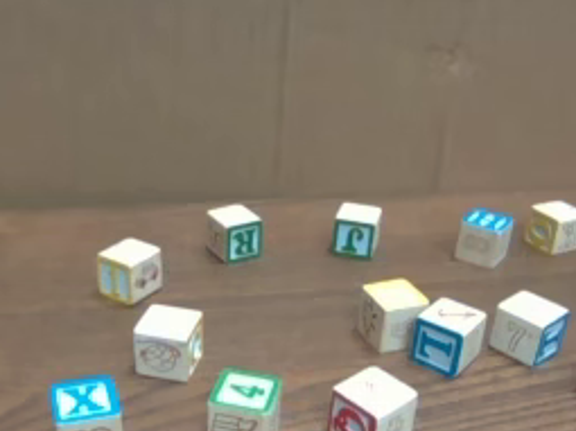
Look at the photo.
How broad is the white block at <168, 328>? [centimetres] I'd put it at 4 centimetres.
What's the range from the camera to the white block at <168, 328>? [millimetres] About 400 millimetres.
